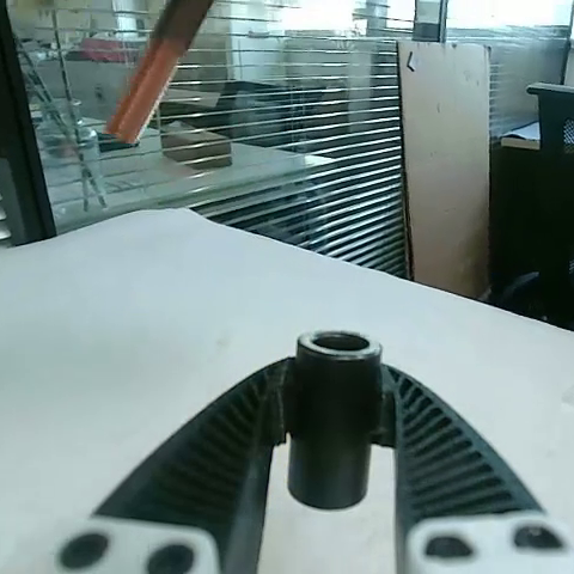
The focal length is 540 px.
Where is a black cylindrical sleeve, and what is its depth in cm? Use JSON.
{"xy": [334, 417], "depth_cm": 12.4}
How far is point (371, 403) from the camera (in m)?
0.126
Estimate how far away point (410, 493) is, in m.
0.088
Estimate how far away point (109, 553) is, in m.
0.071
